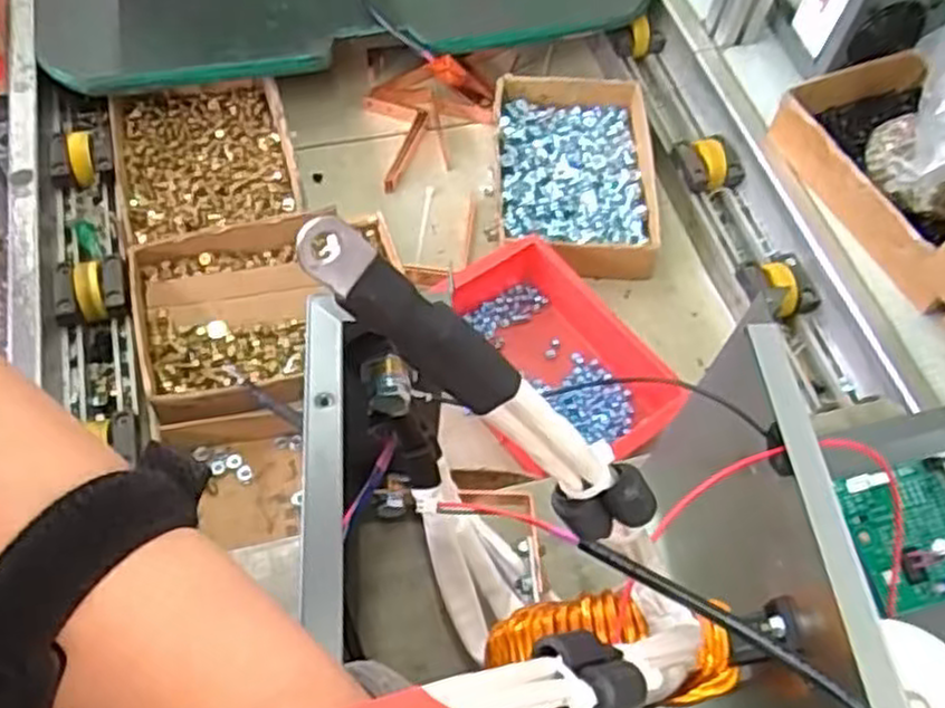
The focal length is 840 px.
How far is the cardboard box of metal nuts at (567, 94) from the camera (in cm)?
81.1
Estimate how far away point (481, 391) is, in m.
0.210
